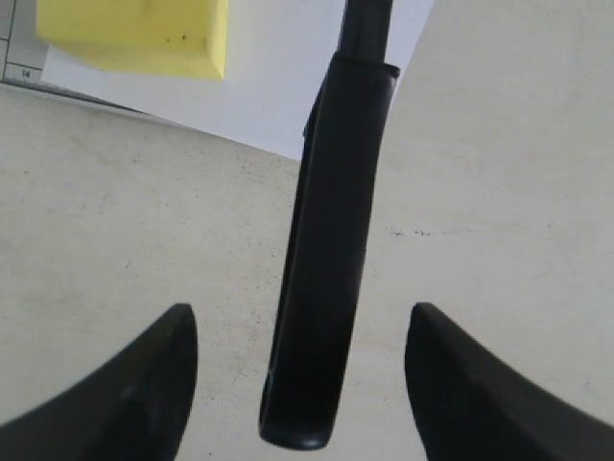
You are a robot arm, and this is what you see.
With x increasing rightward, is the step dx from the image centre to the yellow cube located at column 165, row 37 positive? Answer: No
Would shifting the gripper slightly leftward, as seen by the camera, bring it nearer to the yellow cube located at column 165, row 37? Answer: Yes
